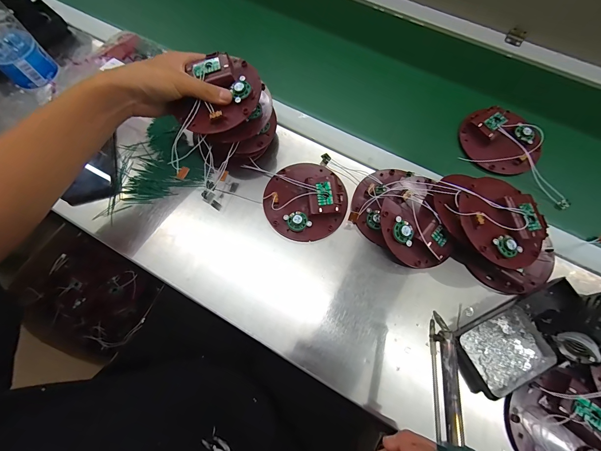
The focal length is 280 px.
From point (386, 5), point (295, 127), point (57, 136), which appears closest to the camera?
point (57, 136)

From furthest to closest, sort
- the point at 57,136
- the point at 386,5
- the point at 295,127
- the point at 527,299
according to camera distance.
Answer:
the point at 386,5
the point at 295,127
the point at 527,299
the point at 57,136

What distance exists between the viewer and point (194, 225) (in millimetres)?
413

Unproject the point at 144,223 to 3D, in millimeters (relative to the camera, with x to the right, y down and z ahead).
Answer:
(-229, -3, 415)

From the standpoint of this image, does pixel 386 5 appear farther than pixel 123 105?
Yes

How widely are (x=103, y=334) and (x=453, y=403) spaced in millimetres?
857

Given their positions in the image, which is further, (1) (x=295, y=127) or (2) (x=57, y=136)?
(1) (x=295, y=127)

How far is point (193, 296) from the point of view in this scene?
1.257 feet

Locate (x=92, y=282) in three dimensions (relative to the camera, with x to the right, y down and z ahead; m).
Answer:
(-0.586, 0.159, 0.798)

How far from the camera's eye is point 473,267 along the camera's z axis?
1.254ft

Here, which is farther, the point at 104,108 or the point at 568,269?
the point at 568,269

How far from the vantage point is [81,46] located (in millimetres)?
553

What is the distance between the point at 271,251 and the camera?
0.40m

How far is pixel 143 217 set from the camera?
0.42 metres

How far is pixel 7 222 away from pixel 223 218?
240 mm

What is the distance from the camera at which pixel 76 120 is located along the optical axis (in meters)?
0.32

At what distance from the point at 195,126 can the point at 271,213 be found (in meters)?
0.15

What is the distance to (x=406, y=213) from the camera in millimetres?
380

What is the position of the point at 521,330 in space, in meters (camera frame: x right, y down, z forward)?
(0.272, 0.130, 0.349)

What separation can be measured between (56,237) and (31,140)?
636mm

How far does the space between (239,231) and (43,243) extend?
0.71m

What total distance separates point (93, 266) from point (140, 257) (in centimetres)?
55.5

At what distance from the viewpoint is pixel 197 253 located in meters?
0.40
